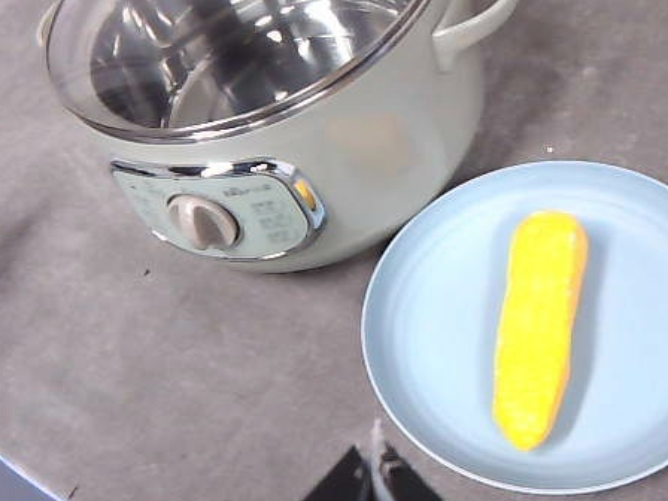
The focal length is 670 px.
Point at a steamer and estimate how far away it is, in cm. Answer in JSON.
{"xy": [285, 109], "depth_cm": 32.1}
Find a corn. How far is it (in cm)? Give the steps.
Location: (539, 325)
Edges: (517, 449), (554, 210)
Size in the image = √((554 - 517)² + (449 - 210)²) = 242 px
Actual size ≈ 13.1 cm
Depth = focal length · actual size / size in the image = 670 · 13.1 / 242 = 36.3 cm
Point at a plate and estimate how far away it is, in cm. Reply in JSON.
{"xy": [661, 273], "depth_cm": 37.0}
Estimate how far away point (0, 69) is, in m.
0.65
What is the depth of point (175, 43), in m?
0.45
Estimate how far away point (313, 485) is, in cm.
36.7
